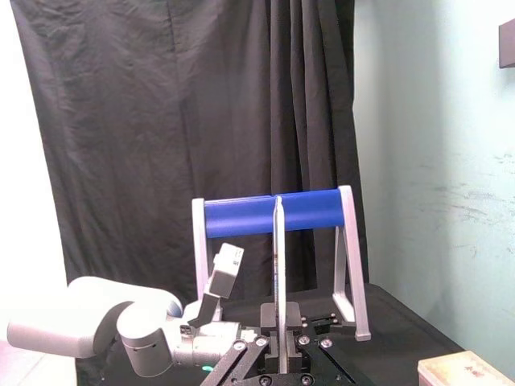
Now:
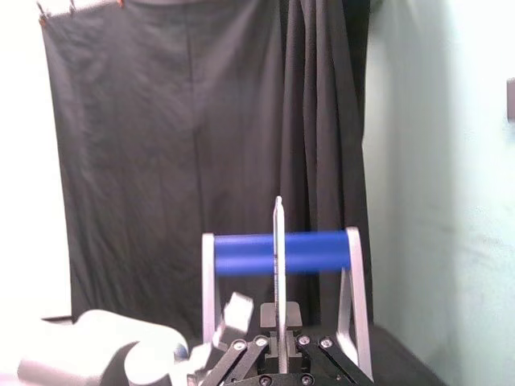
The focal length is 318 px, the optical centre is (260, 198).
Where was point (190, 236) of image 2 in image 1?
[183, 212]
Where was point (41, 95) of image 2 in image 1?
[17, 73]
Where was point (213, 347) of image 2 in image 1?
[204, 294]
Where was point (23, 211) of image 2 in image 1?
[10, 196]
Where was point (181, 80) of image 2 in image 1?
[163, 50]
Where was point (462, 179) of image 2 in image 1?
[454, 136]
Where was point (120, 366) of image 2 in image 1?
[112, 327]
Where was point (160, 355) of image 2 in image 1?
[153, 312]
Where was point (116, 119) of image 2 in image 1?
[98, 95]
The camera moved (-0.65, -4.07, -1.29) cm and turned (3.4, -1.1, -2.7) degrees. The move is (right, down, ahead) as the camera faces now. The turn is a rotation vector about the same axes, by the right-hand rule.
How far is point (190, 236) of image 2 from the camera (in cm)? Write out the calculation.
In image 1: (183, 212)
Lens distortion: small
Without the rotation = (183, 212) rotated by (-3.4, 1.1, 2.7) degrees = (188, 227)
Parallax in y = 227 − 236 = -9 px, too small to triangulate
Estimated depth ≈ 133.2 cm
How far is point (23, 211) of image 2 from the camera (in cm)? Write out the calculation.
In image 1: (10, 196)
Lens distortion: small
Without the rotation = (10, 196) rotated by (-3.4, 1.1, 2.7) degrees = (20, 203)
Parallax in y = 203 − 211 = -8 px, too small to triangulate
Estimated depth ≈ 139.9 cm
